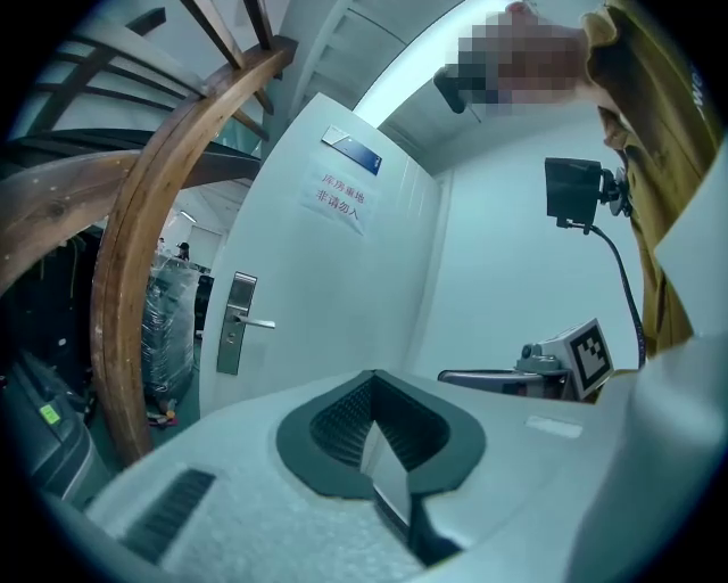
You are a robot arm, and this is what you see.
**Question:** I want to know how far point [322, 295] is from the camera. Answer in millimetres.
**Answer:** 628 mm

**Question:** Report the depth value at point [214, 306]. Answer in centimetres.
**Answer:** 43.0 cm

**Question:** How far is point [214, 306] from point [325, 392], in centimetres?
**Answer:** 56.8 cm

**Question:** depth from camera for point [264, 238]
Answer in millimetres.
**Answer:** 508 mm

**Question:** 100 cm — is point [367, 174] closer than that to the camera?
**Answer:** yes

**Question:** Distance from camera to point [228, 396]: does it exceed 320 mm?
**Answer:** yes

